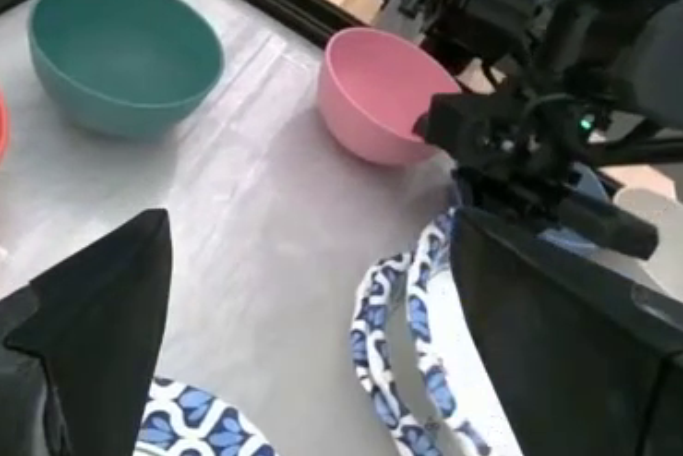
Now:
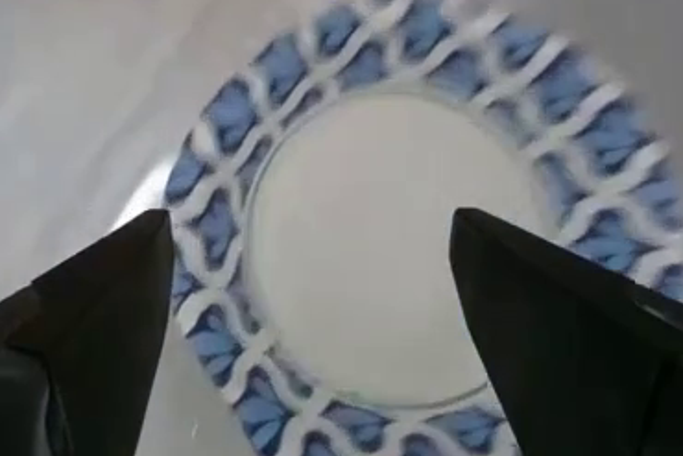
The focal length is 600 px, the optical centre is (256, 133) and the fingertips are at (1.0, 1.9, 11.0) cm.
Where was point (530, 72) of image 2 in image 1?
[206, 427]
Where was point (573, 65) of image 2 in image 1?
[232, 421]
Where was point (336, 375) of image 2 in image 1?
out of view
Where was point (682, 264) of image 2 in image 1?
out of view
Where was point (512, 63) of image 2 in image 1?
[193, 421]
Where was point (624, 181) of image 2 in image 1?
out of view
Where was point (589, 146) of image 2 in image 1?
out of view
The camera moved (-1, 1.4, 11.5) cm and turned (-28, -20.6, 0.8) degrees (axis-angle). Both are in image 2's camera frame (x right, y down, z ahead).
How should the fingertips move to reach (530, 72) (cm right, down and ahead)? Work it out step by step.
In image 1: (206, 427)
Lens distortion: small
Corrected for the turn = (206, 427) rotated by (28, 20.6, -0.8) degrees = (426, 114)
Disparity in x = 426 - 530 = -104 px
Pixels from centre = 426 - 256 = 170 px
Depth = (focal length * move right - pixels from centre * move ahead) / disparity = (600 * (-1) - 170 * 11.5) / (-104) = (-600 - 1955) / (-104) = -2555 / (-104) = 24.6 cm
Right of the camera = (x - centre x) * depth / focal length = (530 - 256) * 24.6 / 600 = 11.2 cm
Down from the camera = (y - centre y) * depth / focal length = (72 - 133) * 24.6 / 600 = -2.5 cm
From the fingertips = (right, down, depth) - fingertips = (11.2, -2.5, 24.6) - (1.0, 1.9, 11.0) = (10.2, -4.4, 13.6) cm
Between the fingers? no
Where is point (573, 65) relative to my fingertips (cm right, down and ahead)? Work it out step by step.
In image 1: (232, 421)
Lens distortion: small
Corrected for the turn = (232, 421) rotated by (28, 20.6, -0.8) degrees = (452, 110)
Disparity in x = 452 - 573 = -121 px
Pixels from centre = 452 - 256 = 196 px
Depth = (focal length * move right - pixels from centre * move ahead) / disparity = (600 * (-1) - 196 * 11.5) / (-121) = (-600 - 2254) / (-121) = -2854 / (-121) = 23.6 cm
Right of the camera = (x - centre x) * depth / focal length = (573 - 256) * 23.6 / 600 = 12.5 cm
Down from the camera = (y - centre y) * depth / focal length = (65 - 133) * 23.6 / 600 = -2.7 cm
From the fingertips = (right, down, depth) - fingertips = (12.5, -2.7, 23.6) - (1.0, 1.9, 11.0) = (11.5, -4.6, 12.6) cm
Between the fingers? no
